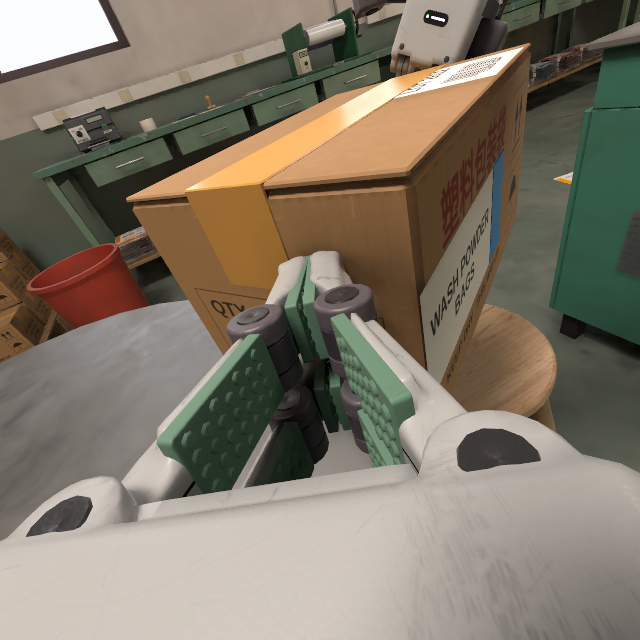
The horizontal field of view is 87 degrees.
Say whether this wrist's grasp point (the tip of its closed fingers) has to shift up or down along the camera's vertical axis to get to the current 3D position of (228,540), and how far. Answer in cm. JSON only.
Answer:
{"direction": "down", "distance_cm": 2.0}

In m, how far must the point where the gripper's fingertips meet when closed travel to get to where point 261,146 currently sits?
0.126

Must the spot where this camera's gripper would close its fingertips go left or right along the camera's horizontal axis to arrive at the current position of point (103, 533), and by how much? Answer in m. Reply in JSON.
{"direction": "left", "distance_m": 0.027}

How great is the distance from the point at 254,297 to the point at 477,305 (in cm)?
13.6

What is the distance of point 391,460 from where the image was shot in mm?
76

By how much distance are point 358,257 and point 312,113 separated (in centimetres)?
18.6

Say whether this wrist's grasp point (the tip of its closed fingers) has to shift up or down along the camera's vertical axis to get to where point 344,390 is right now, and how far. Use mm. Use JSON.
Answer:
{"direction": "down", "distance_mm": 18}

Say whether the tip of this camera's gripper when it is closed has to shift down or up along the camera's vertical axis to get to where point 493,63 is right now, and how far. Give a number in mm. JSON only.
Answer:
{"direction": "up", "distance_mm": 154}

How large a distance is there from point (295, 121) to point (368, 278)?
0.576 ft

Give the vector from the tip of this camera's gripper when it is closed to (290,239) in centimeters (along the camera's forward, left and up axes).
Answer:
(0.4, 1.3, 3.5)

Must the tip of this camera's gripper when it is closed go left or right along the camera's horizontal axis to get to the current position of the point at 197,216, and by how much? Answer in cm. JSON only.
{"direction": "left", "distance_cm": 5.9}

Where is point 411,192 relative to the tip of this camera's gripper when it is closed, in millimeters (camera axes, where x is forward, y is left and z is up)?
(-32, -25, 40)

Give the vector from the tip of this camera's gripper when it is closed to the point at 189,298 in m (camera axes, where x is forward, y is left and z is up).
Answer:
(0.088, 0.087, 0.017)

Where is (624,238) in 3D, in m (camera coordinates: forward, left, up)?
(0.793, -0.725, 0.194)

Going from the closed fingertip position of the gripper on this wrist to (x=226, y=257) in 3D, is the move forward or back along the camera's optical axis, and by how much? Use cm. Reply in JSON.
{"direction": "forward", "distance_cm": 3.5}

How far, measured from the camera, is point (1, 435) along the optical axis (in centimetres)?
34.2

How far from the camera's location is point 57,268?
1684mm

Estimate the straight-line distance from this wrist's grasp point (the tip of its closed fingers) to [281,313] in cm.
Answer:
4.3

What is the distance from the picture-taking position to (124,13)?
2.085 meters

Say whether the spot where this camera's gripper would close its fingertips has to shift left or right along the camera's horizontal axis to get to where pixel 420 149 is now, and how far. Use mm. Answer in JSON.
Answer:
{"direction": "right", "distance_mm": 29}
